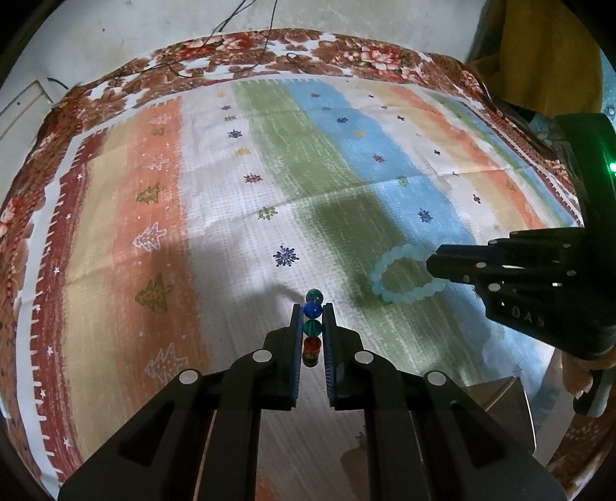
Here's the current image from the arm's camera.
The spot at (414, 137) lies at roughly 38 cm from the camera.
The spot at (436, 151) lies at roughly 37 cm from the camera.
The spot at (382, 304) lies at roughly 21 cm from the camera.
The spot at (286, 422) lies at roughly 14 cm from the camera.
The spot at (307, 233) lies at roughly 24 cm from the camera.
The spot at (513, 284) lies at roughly 9 cm from the camera.
